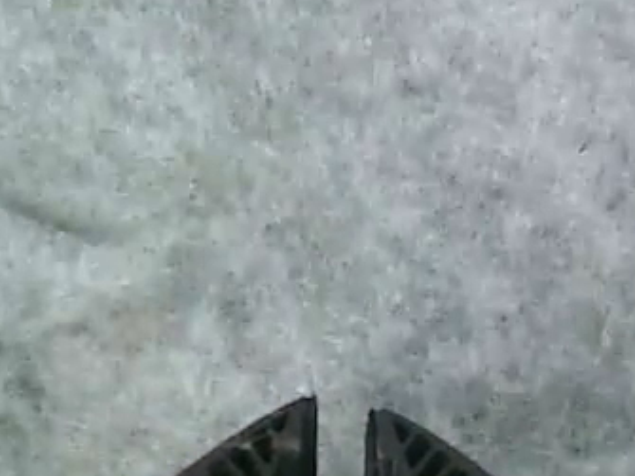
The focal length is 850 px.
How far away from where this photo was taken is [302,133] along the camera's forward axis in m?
0.16

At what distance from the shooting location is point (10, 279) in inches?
6.05

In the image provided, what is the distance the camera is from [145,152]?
162mm

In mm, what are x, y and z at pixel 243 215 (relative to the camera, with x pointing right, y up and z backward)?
(-14, 4, -160)

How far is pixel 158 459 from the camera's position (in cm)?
14.9

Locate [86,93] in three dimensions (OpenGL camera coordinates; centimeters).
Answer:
(-4.2, 2.6, -16.5)

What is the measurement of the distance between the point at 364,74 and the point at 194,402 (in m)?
0.07

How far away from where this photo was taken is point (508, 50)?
0.17 meters

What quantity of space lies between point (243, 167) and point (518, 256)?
5.4 centimetres

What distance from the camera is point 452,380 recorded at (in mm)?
153

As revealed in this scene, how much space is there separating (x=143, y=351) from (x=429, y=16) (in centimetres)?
8.3

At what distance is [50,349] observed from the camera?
6.04 inches

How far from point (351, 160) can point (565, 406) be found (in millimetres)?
61

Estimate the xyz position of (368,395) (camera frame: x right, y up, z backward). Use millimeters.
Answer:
(9, -28, -153)

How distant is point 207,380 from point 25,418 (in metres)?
0.03

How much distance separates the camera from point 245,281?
158 millimetres

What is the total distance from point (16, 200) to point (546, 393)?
10.1cm

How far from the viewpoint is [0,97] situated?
0.17 metres
